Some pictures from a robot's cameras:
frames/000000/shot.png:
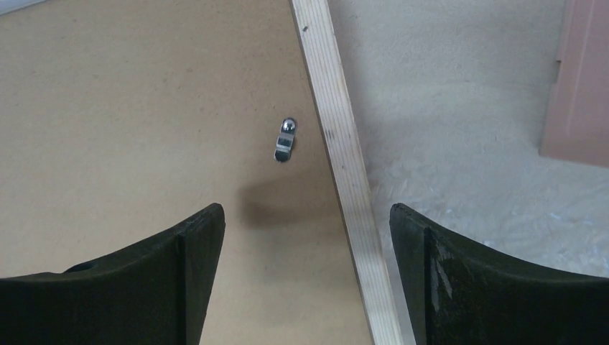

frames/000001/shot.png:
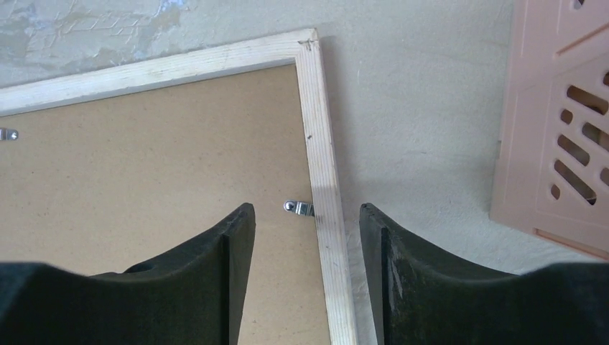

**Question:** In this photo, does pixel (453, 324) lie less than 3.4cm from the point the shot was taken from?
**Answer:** No.

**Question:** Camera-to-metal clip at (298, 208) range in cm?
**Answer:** 20.1cm.

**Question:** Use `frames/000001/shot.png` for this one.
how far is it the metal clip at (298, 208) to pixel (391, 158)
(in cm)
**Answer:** 6.7cm.

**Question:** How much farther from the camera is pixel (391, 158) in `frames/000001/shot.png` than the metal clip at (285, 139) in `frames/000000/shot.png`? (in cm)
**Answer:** 3.0cm.

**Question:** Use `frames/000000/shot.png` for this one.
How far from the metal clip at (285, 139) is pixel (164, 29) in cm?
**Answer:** 8.4cm.

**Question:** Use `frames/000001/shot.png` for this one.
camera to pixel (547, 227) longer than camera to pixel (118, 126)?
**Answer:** No.

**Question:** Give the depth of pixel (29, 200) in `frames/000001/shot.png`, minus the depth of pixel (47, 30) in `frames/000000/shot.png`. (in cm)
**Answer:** 6.9cm.

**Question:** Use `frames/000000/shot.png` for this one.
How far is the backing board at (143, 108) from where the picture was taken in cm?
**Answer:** 16.7cm.

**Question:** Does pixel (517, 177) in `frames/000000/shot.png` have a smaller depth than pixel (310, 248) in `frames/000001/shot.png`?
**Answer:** Yes.

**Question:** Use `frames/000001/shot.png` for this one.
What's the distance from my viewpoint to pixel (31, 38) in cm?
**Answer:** 22.7cm.

